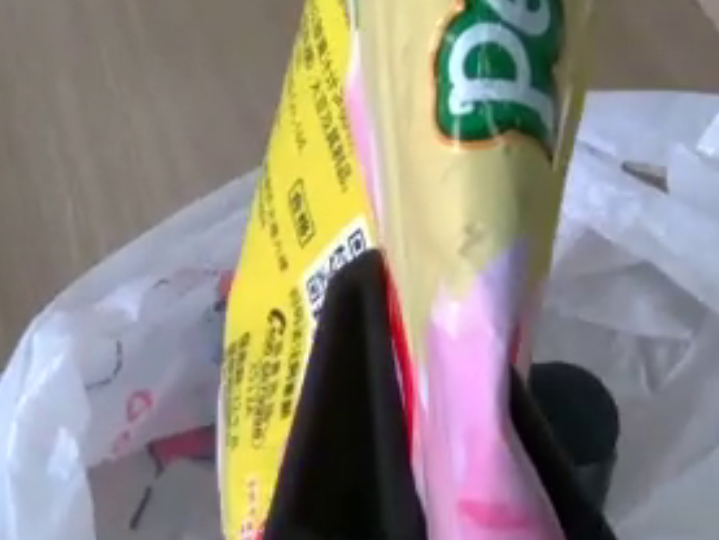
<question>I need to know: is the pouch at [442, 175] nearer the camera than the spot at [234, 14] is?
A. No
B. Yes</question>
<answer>B. Yes</answer>
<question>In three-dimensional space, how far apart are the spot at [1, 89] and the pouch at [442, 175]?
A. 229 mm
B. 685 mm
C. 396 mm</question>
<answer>C. 396 mm</answer>
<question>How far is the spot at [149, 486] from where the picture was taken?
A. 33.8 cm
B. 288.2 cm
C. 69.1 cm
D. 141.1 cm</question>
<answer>A. 33.8 cm</answer>
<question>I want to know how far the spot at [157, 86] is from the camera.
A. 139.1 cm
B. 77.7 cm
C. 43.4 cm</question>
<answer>C. 43.4 cm</answer>
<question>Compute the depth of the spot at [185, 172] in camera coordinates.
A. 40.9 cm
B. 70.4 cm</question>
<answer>A. 40.9 cm</answer>
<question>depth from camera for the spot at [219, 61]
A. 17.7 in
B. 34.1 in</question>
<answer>A. 17.7 in</answer>
